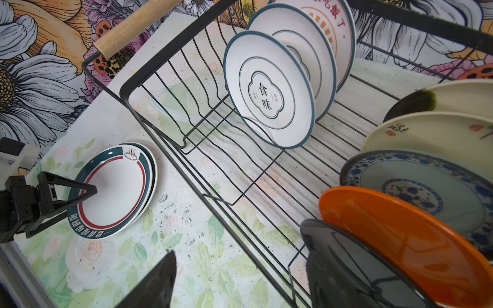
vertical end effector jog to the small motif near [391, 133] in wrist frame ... up by 2 centimetres
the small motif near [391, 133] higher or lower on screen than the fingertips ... higher
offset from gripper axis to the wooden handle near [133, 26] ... left by 13 centimetres / up by 13 centimetres
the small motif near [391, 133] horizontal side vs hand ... right
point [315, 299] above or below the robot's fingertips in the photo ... below
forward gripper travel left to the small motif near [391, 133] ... 15 centimetres
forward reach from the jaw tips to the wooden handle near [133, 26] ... 21 centimetres
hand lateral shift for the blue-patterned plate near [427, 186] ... right by 20 centimetres
